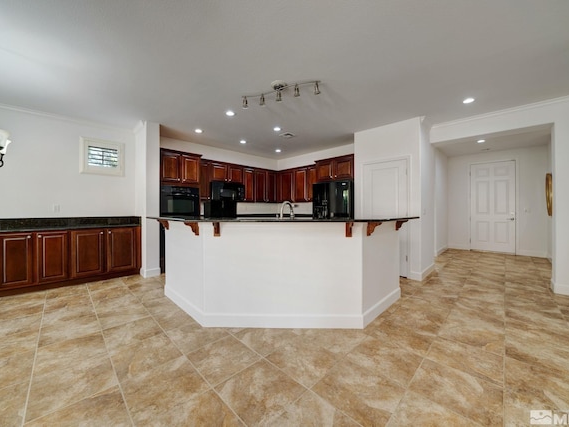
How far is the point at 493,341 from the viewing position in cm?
213

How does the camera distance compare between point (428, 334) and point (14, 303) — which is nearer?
point (428, 334)

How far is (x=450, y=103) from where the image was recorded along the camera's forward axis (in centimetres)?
333

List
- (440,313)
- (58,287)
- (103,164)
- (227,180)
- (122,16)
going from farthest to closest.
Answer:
1. (227,180)
2. (103,164)
3. (58,287)
4. (440,313)
5. (122,16)

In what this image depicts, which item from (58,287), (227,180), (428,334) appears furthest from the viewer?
(227,180)

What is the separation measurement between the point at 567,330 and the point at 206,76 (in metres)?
4.35

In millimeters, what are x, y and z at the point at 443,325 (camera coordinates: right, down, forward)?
(1549, 1101, 2395)

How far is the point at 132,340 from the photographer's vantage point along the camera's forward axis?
78.2 inches

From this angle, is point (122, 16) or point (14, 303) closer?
point (122, 16)

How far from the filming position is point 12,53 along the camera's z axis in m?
2.01

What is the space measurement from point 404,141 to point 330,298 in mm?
3021

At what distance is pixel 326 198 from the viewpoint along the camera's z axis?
5077 mm

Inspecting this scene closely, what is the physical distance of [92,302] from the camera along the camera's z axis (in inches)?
110

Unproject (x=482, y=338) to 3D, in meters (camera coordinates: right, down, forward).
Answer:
(1.74, 1.11, 2.18)

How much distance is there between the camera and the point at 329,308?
2304mm

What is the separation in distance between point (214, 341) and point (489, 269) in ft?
16.5

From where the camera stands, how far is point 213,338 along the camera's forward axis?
6.77 ft

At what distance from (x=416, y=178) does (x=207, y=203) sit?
150 inches

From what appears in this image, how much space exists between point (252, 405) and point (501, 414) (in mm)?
1401

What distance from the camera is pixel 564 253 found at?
338cm

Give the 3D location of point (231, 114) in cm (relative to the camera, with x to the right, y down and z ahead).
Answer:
(-83, -152, 352)

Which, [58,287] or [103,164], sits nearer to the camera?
[58,287]

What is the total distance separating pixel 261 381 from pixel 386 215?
11.3 feet
